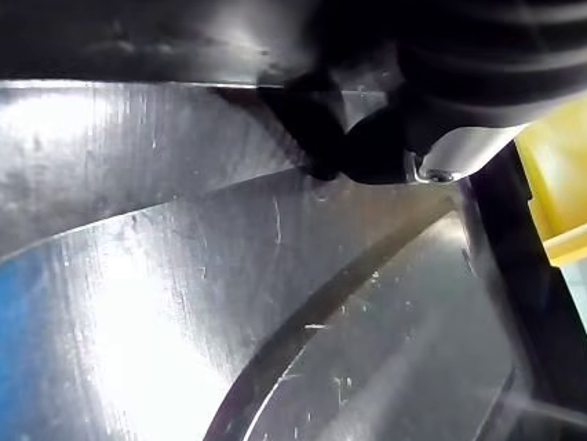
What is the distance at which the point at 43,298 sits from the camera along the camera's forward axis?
0.083 m

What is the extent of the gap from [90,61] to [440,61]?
0.095 m

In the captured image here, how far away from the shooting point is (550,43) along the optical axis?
4.29 inches

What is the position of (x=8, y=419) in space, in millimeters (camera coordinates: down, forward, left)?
(41, 81, 58)

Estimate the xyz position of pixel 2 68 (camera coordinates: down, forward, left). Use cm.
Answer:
(-3.3, 8.2, 6.2)

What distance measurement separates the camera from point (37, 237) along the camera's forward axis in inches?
3.32

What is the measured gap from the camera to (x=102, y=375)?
0.088 meters

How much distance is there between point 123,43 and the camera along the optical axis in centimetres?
9.2

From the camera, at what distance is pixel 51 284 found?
8.4cm

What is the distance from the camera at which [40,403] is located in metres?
0.083

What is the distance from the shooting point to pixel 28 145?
8.5 cm

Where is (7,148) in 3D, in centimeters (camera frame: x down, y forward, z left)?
(-1.6, 8.4, 6.2)

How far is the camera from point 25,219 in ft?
0.276
